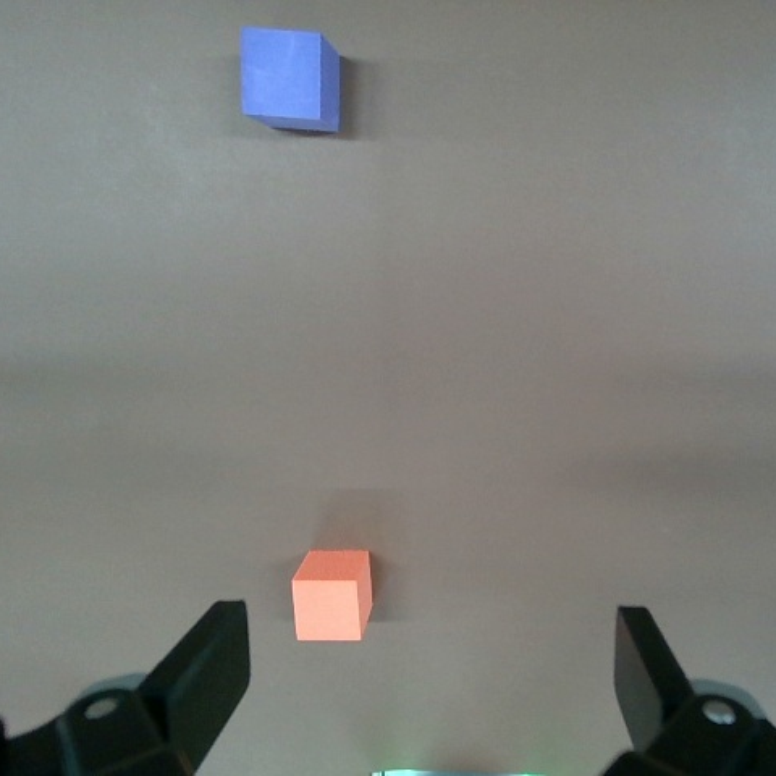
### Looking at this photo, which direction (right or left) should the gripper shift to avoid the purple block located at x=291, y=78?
right

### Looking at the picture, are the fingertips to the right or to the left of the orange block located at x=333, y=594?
right

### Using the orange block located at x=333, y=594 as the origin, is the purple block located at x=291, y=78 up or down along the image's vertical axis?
up

